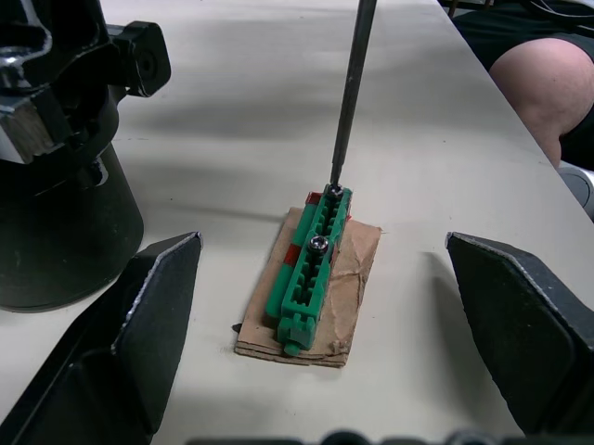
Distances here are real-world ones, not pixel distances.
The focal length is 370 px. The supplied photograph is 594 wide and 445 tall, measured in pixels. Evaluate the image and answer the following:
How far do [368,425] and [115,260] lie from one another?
7.7 cm

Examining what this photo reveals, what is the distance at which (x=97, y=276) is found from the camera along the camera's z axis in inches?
3.83

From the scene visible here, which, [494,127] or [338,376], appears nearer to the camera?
[338,376]

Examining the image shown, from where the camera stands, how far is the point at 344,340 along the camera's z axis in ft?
0.290

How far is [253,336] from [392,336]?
3.5 cm

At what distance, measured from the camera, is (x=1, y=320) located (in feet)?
0.313

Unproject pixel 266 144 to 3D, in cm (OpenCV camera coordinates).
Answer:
(-1.2, -3.1, 15.0)

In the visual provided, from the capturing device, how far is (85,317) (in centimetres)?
6.2

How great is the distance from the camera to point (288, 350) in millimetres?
84

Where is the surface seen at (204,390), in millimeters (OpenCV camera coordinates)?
(-21, 39, 83)

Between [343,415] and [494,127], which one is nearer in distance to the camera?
[343,415]

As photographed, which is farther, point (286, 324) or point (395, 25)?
point (395, 25)

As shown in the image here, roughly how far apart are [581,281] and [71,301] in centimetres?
14.2

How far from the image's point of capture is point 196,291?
10.2 centimetres

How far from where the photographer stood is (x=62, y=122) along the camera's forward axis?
0.062 meters

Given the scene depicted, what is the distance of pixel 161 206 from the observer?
4.89 inches

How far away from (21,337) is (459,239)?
4.52 inches

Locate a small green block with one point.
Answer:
[310,263]
